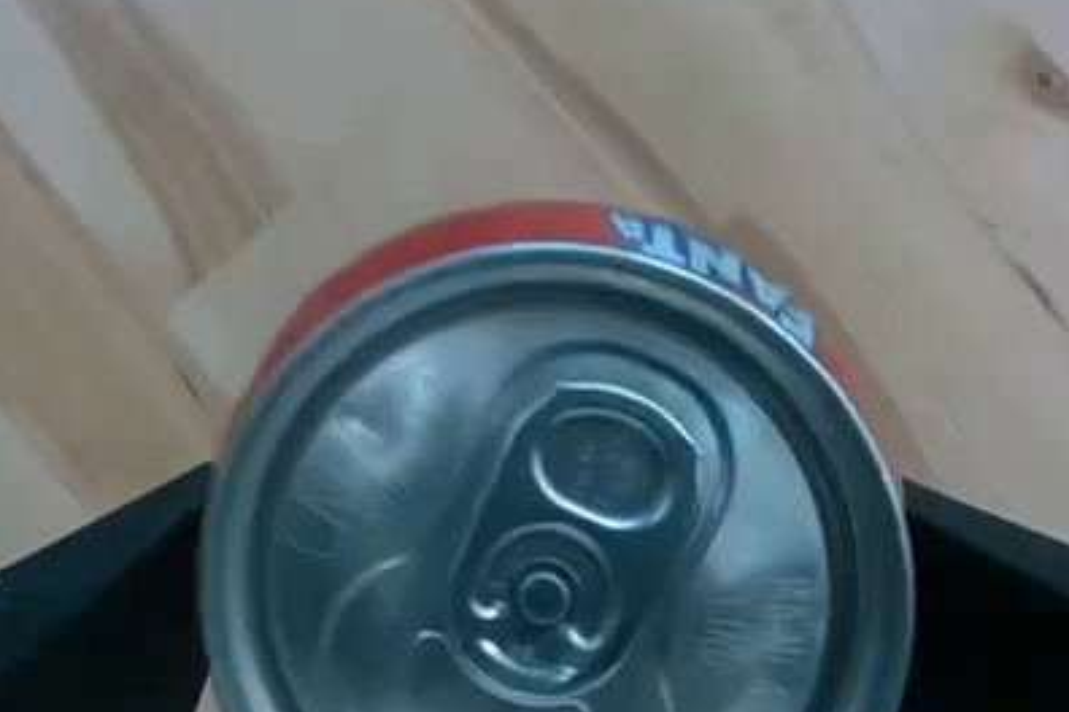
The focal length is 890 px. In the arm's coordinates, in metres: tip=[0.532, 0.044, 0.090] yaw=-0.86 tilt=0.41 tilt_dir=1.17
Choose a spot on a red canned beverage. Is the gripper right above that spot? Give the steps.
Red canned beverage: at (562, 583)
Spot straight below the gripper: (548, 515)
Offset right in the image ≈ 0.006 m
Offset up in the image ≈ 0.002 m
Image right, in the arm's axes = (cos(yaw), sin(yaw)) = (cos(-0.86), sin(-0.86)) = (0.652, -0.758)
Image up, in the arm's axes = (-sin(yaw), cos(yaw)) = (0.758, 0.652)
Move = offset right * image right + offset up * image up = 0.006 * (0.652, -0.758) + 0.002 * (0.758, 0.652) = (0.005, -0.003) m
Goal = tip + move = (0.532, 0.044) + (0.005, -0.003) = (0.537, 0.041) m
Distance to move = sqrt(0.005^2 + (-0.003)^2) = 0.006 m
Lined up (within 0.02 m)? 0.006 < 0.02, so yes
